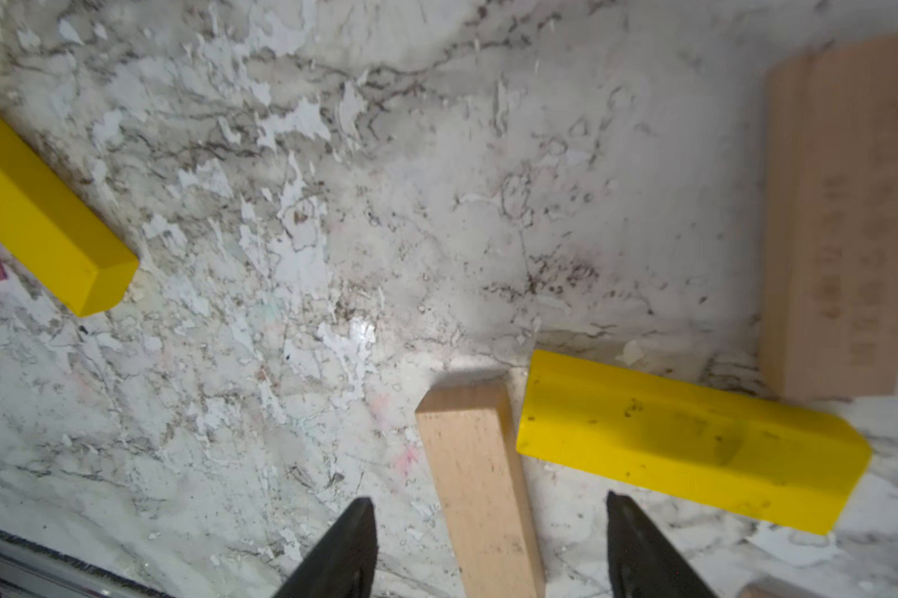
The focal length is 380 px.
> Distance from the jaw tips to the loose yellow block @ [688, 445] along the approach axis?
Close to 1.8cm.
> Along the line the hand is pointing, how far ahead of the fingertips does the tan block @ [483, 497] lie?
About 2.8cm, forward only.
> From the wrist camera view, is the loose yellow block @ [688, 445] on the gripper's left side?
no
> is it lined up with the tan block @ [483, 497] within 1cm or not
no
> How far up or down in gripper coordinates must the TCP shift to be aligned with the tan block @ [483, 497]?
Move the gripper 2.8cm down.
